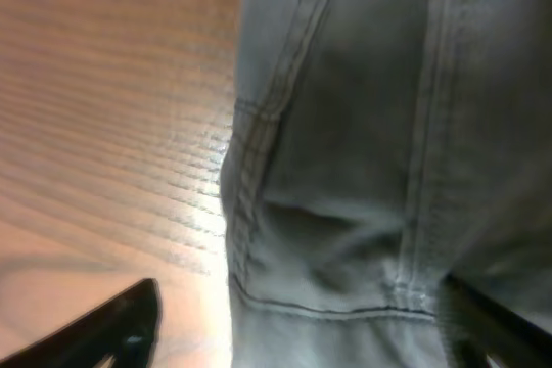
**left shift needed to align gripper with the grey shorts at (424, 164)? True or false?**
false

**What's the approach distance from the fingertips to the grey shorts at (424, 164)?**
0.8 inches ahead.

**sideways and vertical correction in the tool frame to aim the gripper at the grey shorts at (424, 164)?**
Shift 1.5 inches right and 1.4 inches up.

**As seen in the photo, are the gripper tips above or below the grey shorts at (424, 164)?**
The gripper tips appear below the grey shorts at (424, 164) in the photo.

